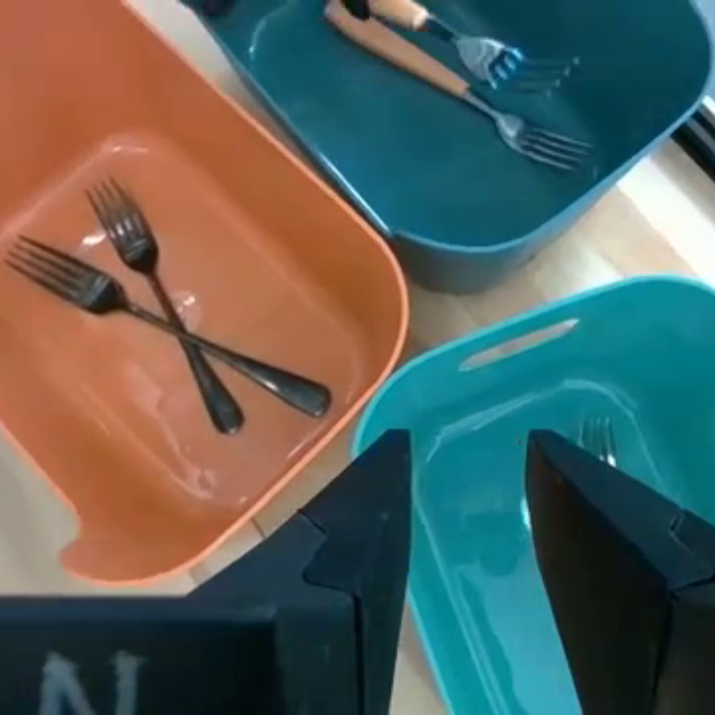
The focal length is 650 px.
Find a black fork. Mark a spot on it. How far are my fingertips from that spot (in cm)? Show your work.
Where the fingertips would meet: at (486, 465), depth ≈ 10.9 cm
Black fork: at (78, 285), depth ≈ 38.8 cm
Forward = object depth − fingertip depth = 38.8 − 10.9 = 27.9 cm
Right of the fingertips ≈ -21.7 cm
Down from the fingertips ≈ -6.0 cm
Straight-line distance = √(forward² + right² + down²) = √(27.9² + (-21.7)² + (-6.0)²) = 35.9 cm
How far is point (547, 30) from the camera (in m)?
0.402
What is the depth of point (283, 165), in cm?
30.1
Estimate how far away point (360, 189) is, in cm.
41.4
